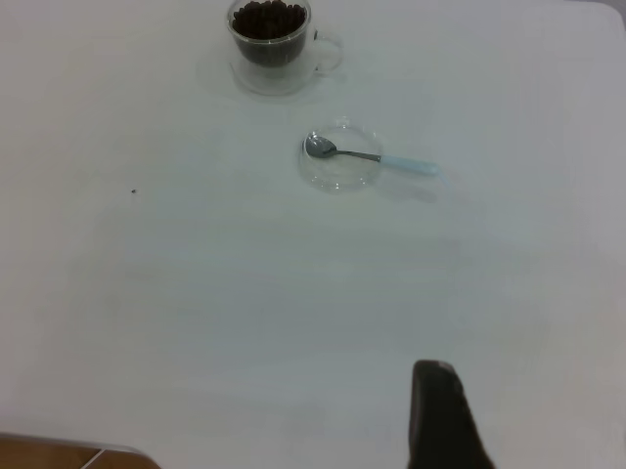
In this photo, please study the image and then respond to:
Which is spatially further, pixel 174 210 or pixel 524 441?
pixel 174 210

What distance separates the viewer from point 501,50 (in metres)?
0.667

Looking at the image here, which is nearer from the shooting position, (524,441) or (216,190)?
(524,441)

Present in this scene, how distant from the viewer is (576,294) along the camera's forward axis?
51.1 cm

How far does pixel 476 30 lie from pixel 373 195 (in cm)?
26.2

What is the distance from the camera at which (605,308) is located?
1.650 feet

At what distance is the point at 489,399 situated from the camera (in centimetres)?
46.7

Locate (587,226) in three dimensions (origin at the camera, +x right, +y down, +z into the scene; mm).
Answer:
(254, -13, 546)

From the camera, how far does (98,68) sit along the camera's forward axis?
2.210ft

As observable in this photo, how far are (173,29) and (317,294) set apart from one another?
38.6 centimetres

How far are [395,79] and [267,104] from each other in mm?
142

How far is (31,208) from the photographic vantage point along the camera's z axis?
1.893 ft

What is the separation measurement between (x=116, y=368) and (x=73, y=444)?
0.064 metres

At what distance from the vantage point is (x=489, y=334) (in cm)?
49.4

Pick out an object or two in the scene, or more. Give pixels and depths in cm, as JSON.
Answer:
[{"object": "spoon", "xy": [377, 156], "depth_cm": 59.6}, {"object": "lid", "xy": [337, 175], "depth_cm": 58.6}]

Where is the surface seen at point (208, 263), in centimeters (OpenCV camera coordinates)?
(-9.0, 2.1, 54.0)

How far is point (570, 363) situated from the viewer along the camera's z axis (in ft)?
1.572

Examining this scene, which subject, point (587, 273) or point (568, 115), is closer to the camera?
point (587, 273)
